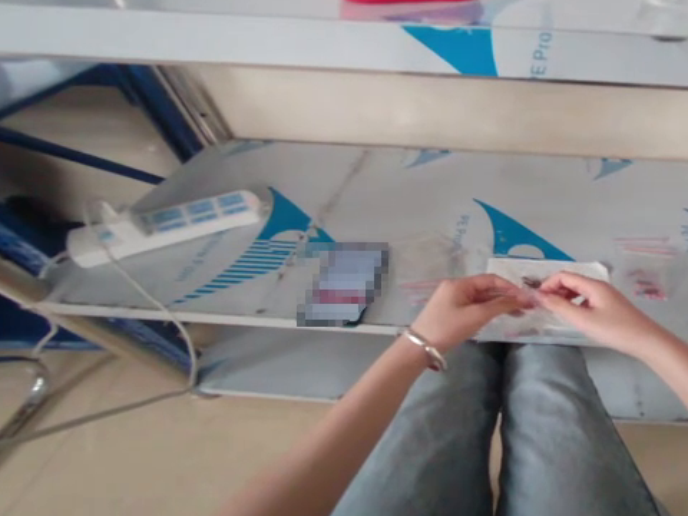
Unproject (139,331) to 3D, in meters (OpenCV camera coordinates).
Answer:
(-0.347, 0.170, 1.042)

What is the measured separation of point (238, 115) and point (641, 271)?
819mm

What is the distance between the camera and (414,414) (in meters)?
0.49

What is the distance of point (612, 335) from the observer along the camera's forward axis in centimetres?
32.3

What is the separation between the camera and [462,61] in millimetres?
225

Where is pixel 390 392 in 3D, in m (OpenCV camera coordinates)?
(0.036, 0.128, 0.354)

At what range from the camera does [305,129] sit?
0.93 m

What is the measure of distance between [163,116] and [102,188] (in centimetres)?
44.4

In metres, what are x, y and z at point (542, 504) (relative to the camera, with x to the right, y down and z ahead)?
(0.171, 0.286, 0.402)

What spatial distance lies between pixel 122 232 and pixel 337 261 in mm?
279

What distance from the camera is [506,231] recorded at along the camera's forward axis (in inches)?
25.95

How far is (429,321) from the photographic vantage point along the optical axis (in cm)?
37.8

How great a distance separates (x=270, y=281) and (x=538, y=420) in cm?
40.7

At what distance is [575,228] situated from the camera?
0.63 m

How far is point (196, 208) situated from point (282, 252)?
167mm

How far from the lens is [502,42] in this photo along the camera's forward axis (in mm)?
207

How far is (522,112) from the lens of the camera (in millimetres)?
727
